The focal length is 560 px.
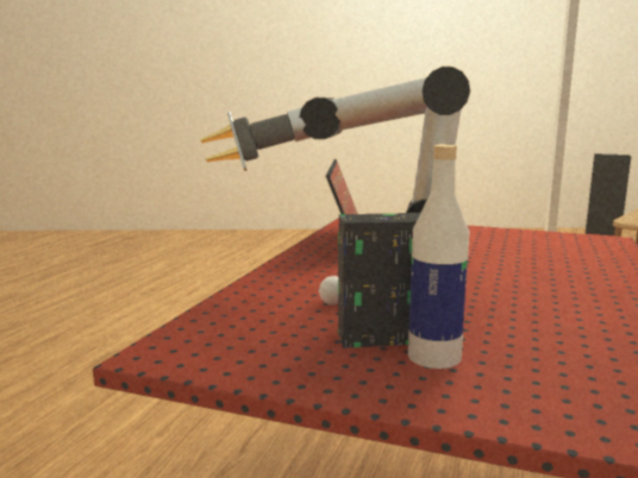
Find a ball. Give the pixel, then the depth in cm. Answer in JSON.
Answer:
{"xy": [330, 290], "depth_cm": 97.3}

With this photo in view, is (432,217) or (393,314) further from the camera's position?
(393,314)

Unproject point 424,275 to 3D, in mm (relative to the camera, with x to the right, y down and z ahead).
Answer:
(141, 48, 739)

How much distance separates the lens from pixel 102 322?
252.8cm

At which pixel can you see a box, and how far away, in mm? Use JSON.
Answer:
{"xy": [374, 278], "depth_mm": 804}

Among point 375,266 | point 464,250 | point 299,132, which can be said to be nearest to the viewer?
point 464,250

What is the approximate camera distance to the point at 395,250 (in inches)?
31.33

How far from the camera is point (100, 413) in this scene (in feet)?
5.954

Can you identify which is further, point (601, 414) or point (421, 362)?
point (421, 362)

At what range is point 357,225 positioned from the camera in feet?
2.564

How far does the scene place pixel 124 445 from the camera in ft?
5.403

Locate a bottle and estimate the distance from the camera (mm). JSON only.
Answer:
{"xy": [439, 270], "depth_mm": 728}

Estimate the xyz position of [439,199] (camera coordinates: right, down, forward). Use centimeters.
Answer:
(15.9, -5.3, 72.5)

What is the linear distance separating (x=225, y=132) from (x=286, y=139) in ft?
0.393

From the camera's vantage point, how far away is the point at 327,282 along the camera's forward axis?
0.980 metres

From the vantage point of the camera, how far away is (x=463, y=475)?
58.34 inches

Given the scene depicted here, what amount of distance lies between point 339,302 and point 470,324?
0.758 feet

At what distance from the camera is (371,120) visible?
1.055 m

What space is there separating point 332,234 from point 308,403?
854mm

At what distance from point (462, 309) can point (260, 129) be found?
1.824 feet
